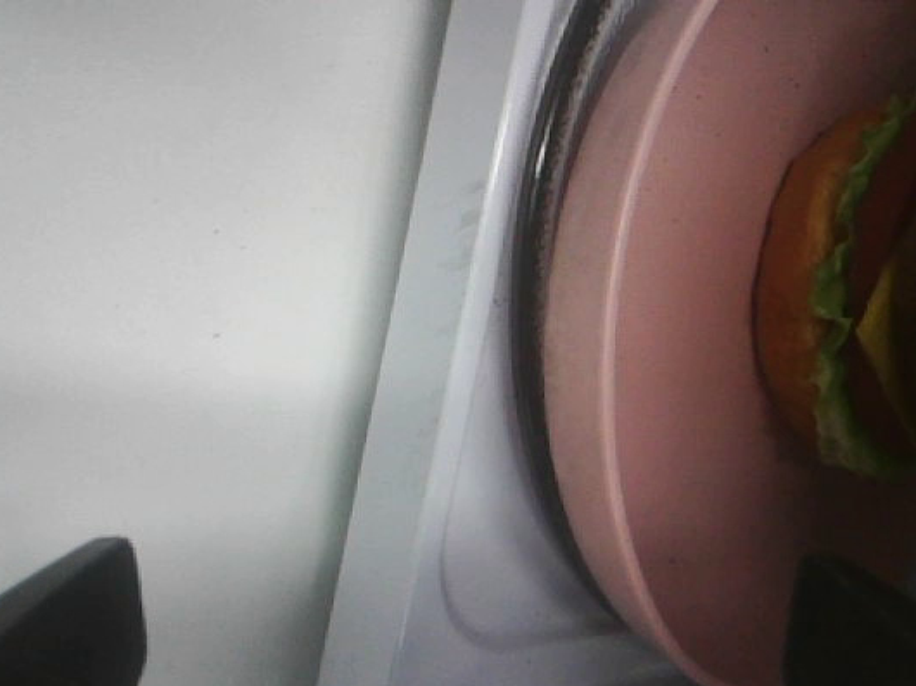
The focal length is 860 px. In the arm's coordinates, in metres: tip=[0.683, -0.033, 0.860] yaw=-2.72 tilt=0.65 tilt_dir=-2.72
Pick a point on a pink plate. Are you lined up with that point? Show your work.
Pink plate: at (695, 505)
Going straight down, the gripper lands at: (180, 381)
Error right in the image ≈ 0.138 m
Error up in the image ≈ -0.056 m
Image right, in the arm's axes = (cos(yaw), sin(yaw)) = (cos(-2.72), sin(-2.72)) = (-0.912, -0.409)
Image up, in the arm's axes = (-sin(yaw), cos(yaw)) = (0.409, -0.912)
Move = error right × image right + error up × image up = 0.138 × (-0.912, -0.409) + (-0.056) × (0.409, -0.912) = (-0.149, -0.005) m
Target = tip + move = (0.683, -0.033) + (-0.149, -0.005) = (0.534, -0.038) m
Length of the move = √((-0.149)² + (-0.005)²) = 0.149 m
Lined up (within 0.02 m)? 0.149 ≥ 0.02, so no
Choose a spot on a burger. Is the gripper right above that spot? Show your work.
Burger: at (892, 280)
Going straight down, the gripper lands at: (180, 381)
Error right in the image ≈ 0.164 m
Error up in the image ≈ 0.017 m
Image right, in the arm's axes = (cos(yaw), sin(yaw)) = (cos(-2.72), sin(-2.72)) = (-0.912, -0.409)
Image up, in the arm's axes = (-sin(yaw), cos(yaw)) = (0.409, -0.912)
Move = error right × image right + error up × image up = 0.164 × (-0.912, -0.409) + 0.017 × (0.409, -0.912) = (-0.143, -0.083) m
Target = tip + move = (0.683, -0.033) + (-0.143, -0.083) = (0.540, -0.116) m
Length of the move = √((-0.143)² + (-0.083)²) = 0.165 m
Lined up (within 0.02 m)? 0.165 ≥ 0.02, so no
